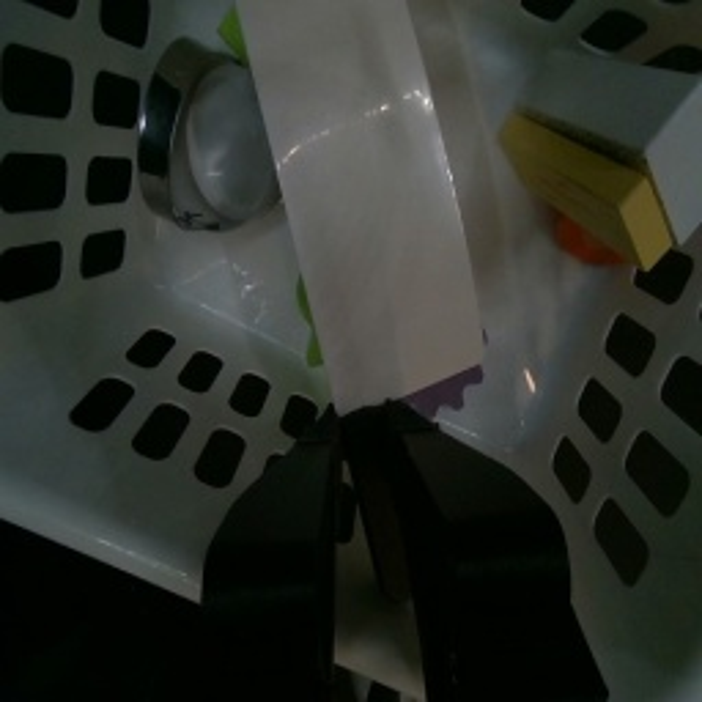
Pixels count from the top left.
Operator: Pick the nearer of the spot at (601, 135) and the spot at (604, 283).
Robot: spot at (601, 135)
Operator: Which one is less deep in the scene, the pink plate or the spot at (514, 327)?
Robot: can't see any pink plate
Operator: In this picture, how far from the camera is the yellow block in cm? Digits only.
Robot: 14.5
